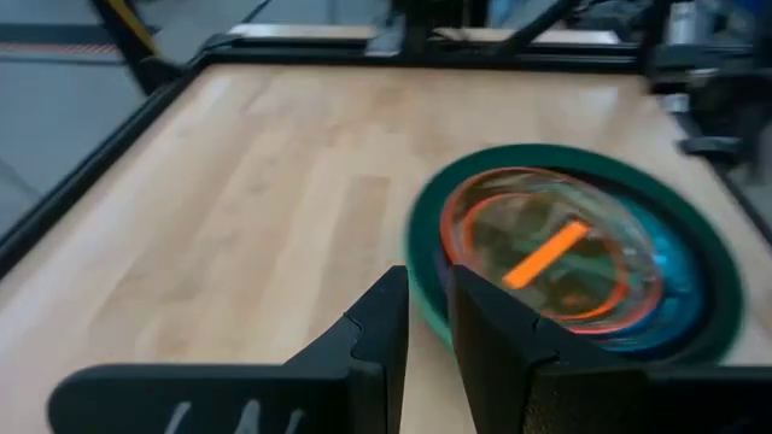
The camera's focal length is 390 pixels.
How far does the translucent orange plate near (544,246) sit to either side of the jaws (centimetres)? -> 10.6 cm right.
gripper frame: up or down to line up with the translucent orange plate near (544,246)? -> Down.
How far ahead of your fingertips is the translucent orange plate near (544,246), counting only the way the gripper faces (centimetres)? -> Approx. 17.4 cm.
